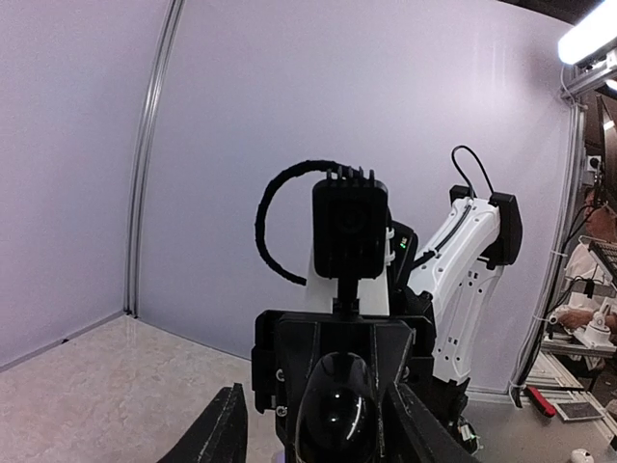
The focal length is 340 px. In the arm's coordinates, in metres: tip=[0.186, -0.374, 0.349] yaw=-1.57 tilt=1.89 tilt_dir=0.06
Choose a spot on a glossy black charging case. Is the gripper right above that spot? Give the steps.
Glossy black charging case: pixel (335, 416)
Spot straight below the gripper: (313, 401)
Gap right in the picture: about 0.006 m
Gap up in the picture: about -0.012 m
Picture right, in the arm's axes = (cos(yaw), sin(yaw)) = (cos(-1.57), sin(-1.57)) = (0.001, -1.000)
Picture up, in the arm's axes = (-sin(yaw), cos(yaw)) = (1.000, 0.001)
Move = gap right * picture right + gap up * picture up = 0.006 * (0.001, -1.000) + (-0.012) * (1.000, 0.001) = (-0.012, -0.006) m
Target = tip + move = (0.186, -0.374) + (-0.012, -0.006) = (0.174, -0.380) m
Length of the move = sqrt((-0.012)^2 + (-0.006)^2) = 0.013 m
Lined up (within 0.02 m)? 0.013 < 0.02, so yes
